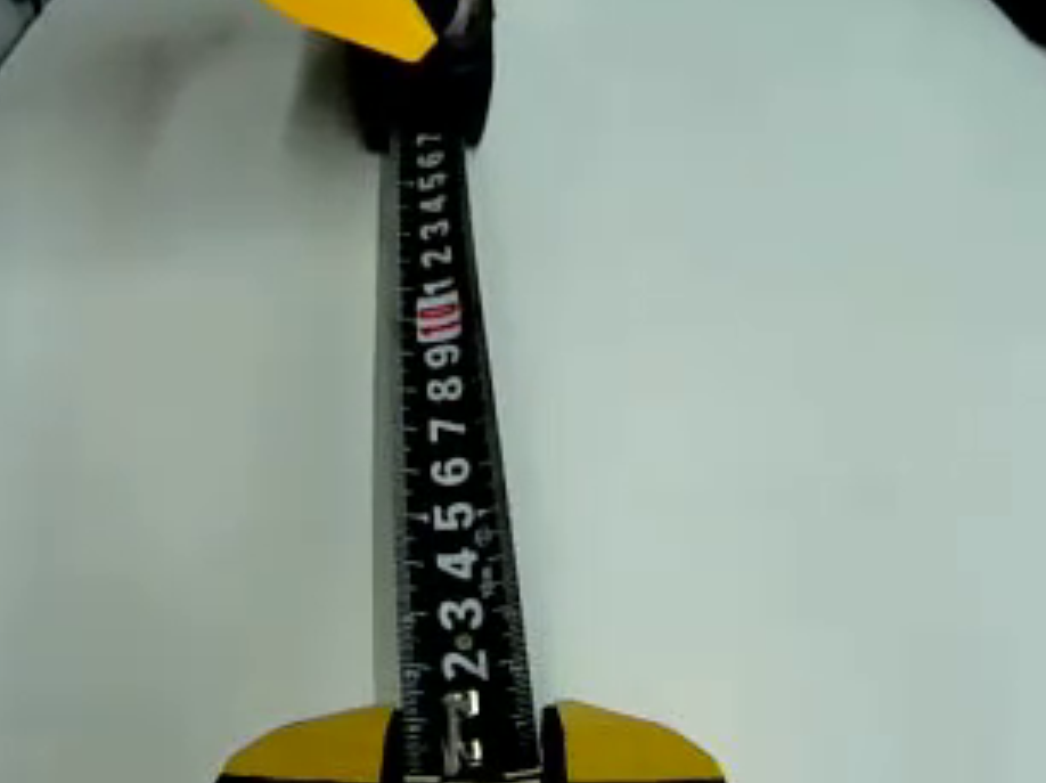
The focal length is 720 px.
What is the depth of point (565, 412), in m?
0.17
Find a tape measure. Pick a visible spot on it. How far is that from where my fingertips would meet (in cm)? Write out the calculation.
Where the fingertips would meet: at (496, 678), depth ~ 12.5 cm
Tape measure: at (459, 620), depth ~ 11.8 cm
Ahead = object depth - fingertip depth = 11.8 - 12.5 = -0.7 cm
Right of the fingertips ~ -0.7 cm
Down from the fingertips ~ -1.5 cm
Straight-line distance = sqrt(ahead**2 + right**2 + down**2) = sqrt((-0.7)**2 + (-0.7)**2 + (-1.5)**2) = 1.8 cm
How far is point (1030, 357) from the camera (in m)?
0.18
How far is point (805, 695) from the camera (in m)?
0.13
